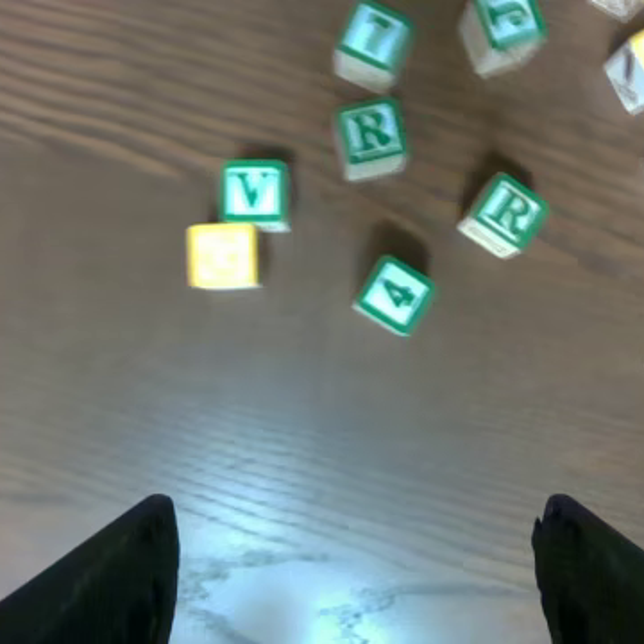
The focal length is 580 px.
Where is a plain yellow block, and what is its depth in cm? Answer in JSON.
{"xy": [224, 242], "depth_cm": 28.1}
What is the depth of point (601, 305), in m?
0.320
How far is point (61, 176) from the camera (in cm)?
30.9
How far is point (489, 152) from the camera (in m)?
0.317
